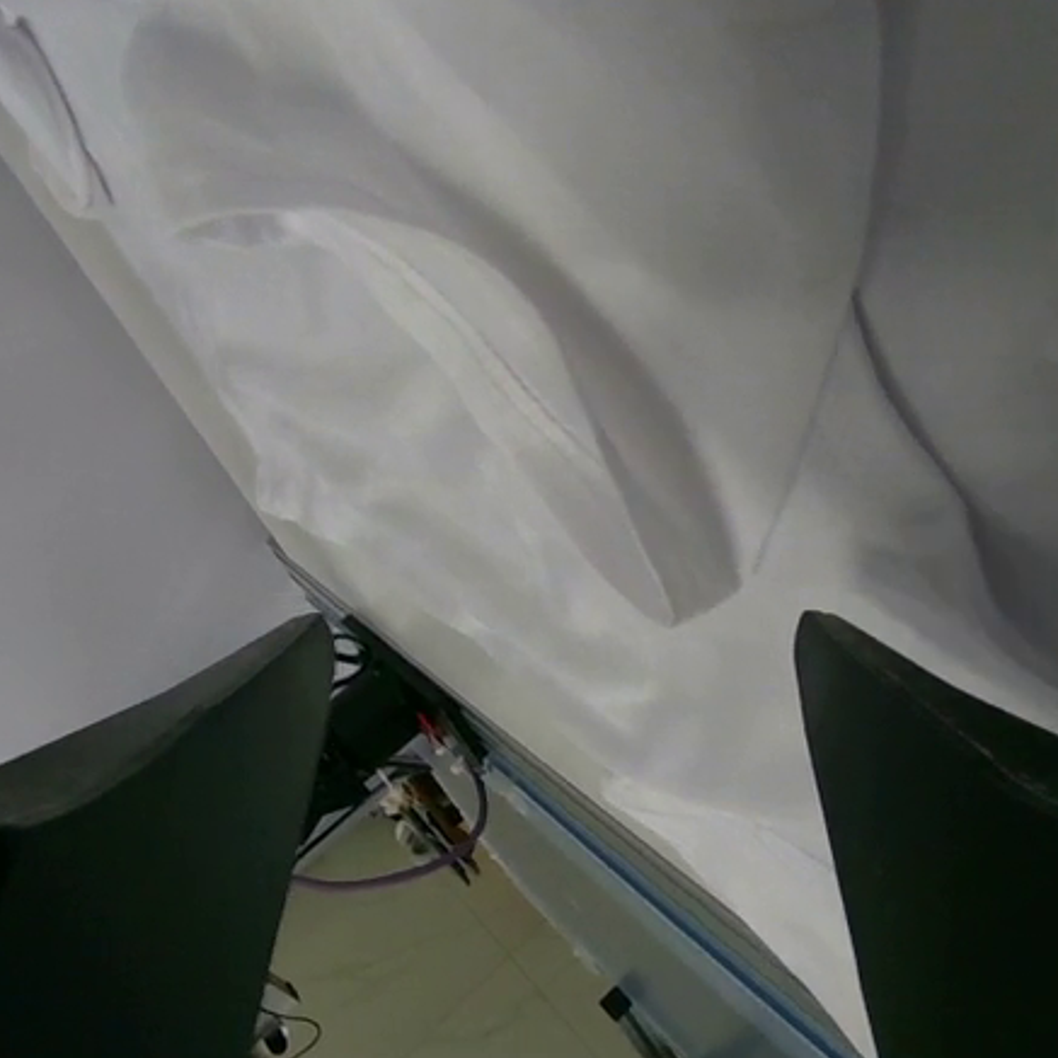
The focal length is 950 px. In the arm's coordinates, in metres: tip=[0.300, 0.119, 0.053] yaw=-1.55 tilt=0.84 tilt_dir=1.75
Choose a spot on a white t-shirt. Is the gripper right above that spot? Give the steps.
White t-shirt: pixel (519, 294)
Going straight down, the gripper lands at: (736, 491)
Offset right in the image ≈ -0.051 m
Offset up in the image ≈ 0.014 m
Image right, in the arm's axes = (cos(yaw), sin(yaw)) = (cos(-1.55), sin(-1.55)) = (0.021, -1.000)
Image up, in the arm's axes = (-sin(yaw), cos(yaw)) = (1.000, 0.021)
Move = offset right × image right + offset up × image up = -0.051 × (0.021, -1.000) + 0.014 × (1.000, 0.021) = (0.013, 0.051) m
New position = tip + move = (0.300, 0.119) + (0.013, 0.051) = (0.313, 0.170) m
Length of the move = √(0.013² + 0.051²) = 0.053 m
Lined up (within 0.02 m)? 0.053 ≥ 0.02, so no
